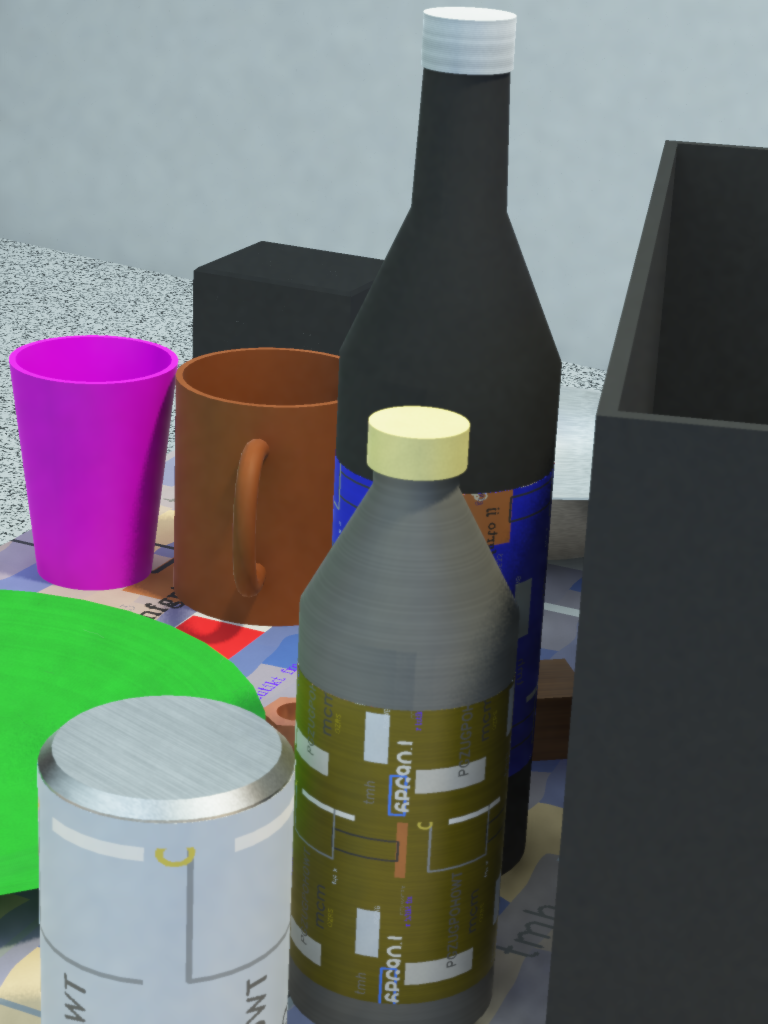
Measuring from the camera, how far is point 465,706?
0.640 meters

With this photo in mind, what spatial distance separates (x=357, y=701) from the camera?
0.638 meters

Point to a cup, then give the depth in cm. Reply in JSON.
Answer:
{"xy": [93, 454], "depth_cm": 97.3}

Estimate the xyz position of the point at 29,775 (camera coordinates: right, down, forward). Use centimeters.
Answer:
(-13.5, 10.1, 82.4)

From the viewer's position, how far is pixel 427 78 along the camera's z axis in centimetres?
69.5

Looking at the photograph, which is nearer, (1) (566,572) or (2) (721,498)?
(2) (721,498)

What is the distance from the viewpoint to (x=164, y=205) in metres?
3.919

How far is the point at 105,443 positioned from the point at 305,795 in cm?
34.4

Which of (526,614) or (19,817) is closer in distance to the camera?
(526,614)

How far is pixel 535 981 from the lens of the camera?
0.713 meters

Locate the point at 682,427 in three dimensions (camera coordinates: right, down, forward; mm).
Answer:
(79, -22, 567)

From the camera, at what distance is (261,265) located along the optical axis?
7.814 feet

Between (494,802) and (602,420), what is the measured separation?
0.149 m

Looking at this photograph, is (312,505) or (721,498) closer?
(721,498)

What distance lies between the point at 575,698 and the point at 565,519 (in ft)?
1.357

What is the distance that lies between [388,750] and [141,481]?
1.240 feet

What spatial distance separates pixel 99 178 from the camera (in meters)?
3.986

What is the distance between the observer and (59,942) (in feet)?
2.023
